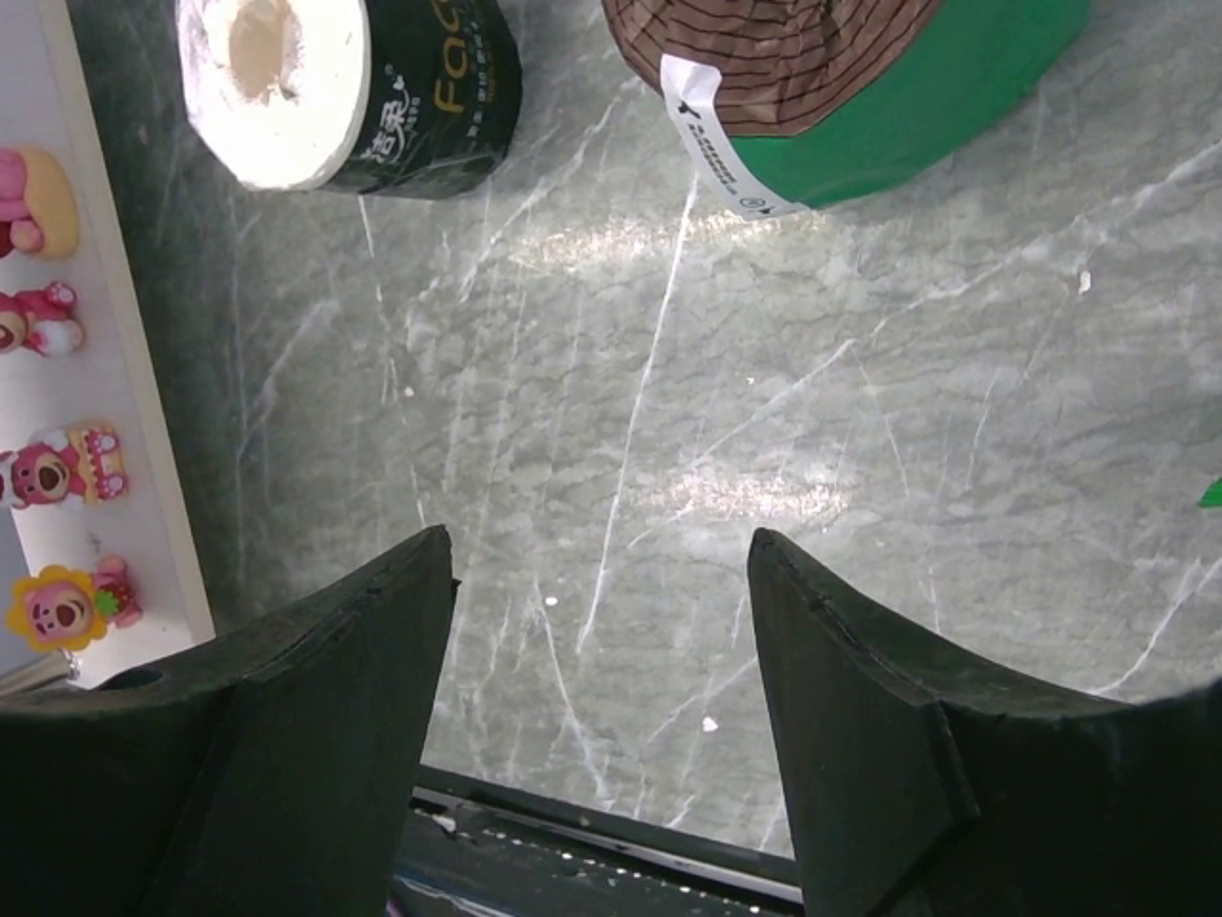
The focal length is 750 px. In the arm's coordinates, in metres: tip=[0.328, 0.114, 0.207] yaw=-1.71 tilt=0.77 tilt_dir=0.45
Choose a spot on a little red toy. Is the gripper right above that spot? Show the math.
Little red toy: at (35, 316)
Spot straight below the gripper: (841, 393)
Gap right in the image: about -0.438 m
Gap up in the image: about 0.026 m
Image right, in the arm's axes = (cos(yaw), sin(yaw)) = (cos(-1.71), sin(-1.71)) = (-0.139, -0.990)
Image up, in the arm's axes = (-sin(yaw), cos(yaw)) = (0.990, -0.139)
Move = gap right * image right + gap up * image up = -0.438 * (-0.139, -0.990) + 0.026 * (0.990, -0.139) = (0.087, 0.430) m
New position = tip + move = (0.328, 0.114) + (0.087, 0.430) = (0.415, 0.544) m
Length of the move = sqrt(0.087^2 + 0.430^2) = 0.439 m
Lined up (within 0.02 m)? 0.439 >= 0.02, so no
